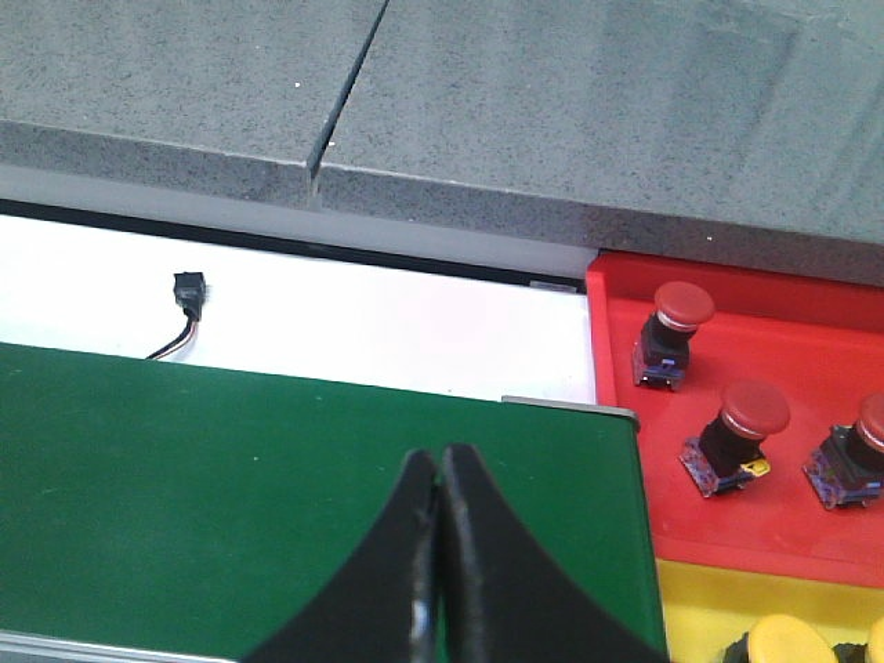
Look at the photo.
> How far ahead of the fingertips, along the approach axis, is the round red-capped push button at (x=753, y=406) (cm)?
24.5 cm
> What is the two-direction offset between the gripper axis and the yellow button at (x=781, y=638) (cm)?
14.4 cm to the right, then 16.3 cm down
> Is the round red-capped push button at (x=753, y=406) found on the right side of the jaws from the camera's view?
yes
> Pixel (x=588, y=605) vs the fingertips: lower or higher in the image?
lower
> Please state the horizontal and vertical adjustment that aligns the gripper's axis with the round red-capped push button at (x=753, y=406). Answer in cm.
17.2 cm to the right, then 11.1 cm down
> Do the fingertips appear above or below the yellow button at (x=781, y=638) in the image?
above
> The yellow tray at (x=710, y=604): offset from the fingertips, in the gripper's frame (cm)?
14.6 cm to the right, then 21.0 cm down, then 20.1 cm forward
